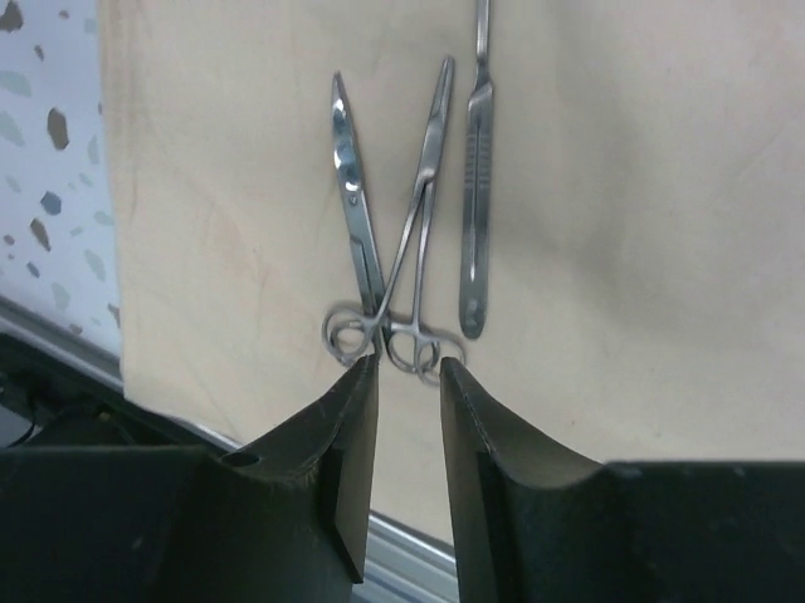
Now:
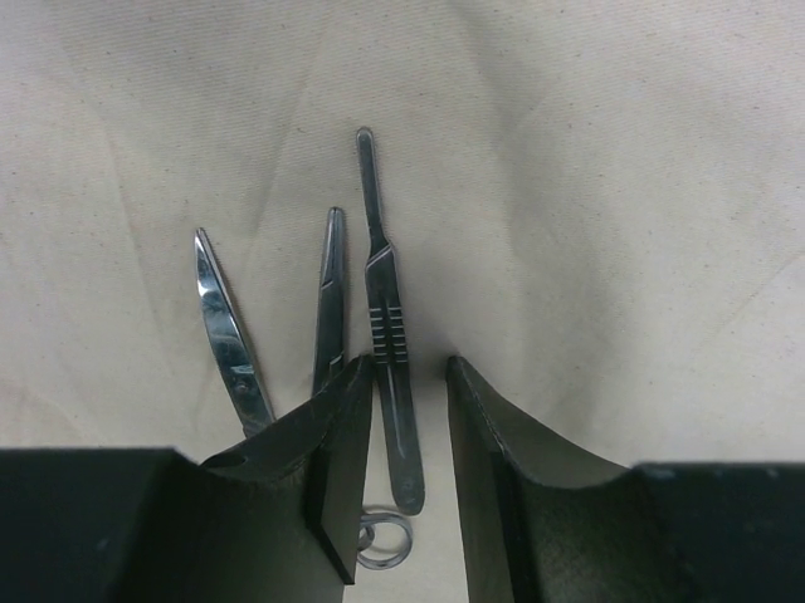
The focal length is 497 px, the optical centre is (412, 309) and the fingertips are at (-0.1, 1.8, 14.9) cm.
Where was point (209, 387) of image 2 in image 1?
[331, 200]
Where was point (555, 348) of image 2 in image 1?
[598, 181]
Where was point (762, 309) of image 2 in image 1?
[779, 155]
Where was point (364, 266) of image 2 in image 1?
[466, 102]
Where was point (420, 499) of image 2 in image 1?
[480, 324]
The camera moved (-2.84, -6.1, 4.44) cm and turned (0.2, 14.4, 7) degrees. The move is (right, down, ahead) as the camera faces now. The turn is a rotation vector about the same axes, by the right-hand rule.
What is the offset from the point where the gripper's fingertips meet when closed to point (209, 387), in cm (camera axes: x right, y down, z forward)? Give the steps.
Same point in image 1: (331, 200)
Lens distortion: small
Corrected for the turn = (331, 200) rotated by (-0.2, -14.4, -7) degrees = (181, 213)
Disparity in y = 213 − 387 = -174 px
Pixels from centre = 213 − 309 = -96 px
Depth = (focal length × move down − pixels from centre × move ahead) / disparity = (497 × (-6.1) − (-96) × 4.44) / (-174) = (-3031.7 − (-426.24)) / (-174) = -2605.46 / (-174) = 15.0 cm
Right of the camera = (x − centre x) × depth / focal length = (209 − 412) × 15.0 / 497 = -6.1 cm
Down from the camera = (y − centre y) × depth / focal length = (387 − 309) × 15.0 / 497 = 2.4 cm
Offset = (right, down, depth) − fingertips = (-6.1, 2.4, 15.0) − (-0.1, 1.8, 14.9) = (-6.0, 0.6, 0.1) cm
If I closed now, would that point be between the fingertips? no
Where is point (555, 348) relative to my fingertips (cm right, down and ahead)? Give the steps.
Same point in image 1: (598, 181)
Lens distortion: small
Corrected for the turn = (598, 181) rotated by (-0.2, -14.4, -7) degrees = (450, 177)
Disparity in y = 177 − 348 = -171 px
Pixels from centre = 177 − 309 = -132 px
Depth = (focal length × move down − pixels from centre × move ahead) / disparity = (497 × (-6.1) − (-132) × 4.44) / (-171) = (-3031.7 − (-586.08)) / (-171) = -2445.62 / (-171) = 14.3 cm
Right of the camera = (x − centre x) × depth / focal length = (555 − 412) × 14.3 / 497 = 4.1 cm
Down from the camera = (y − centre y) × depth / focal length = (348 − 309) × 14.3 / 497 = 1.1 cm
Offset = (right, down, depth) − fingertips = (4.1, 1.1, 14.3) − (-0.1, 1.8, 14.9) = (4.2, -0.7, -0.6) cm
If I closed now, would that point be between the fingertips? maybe
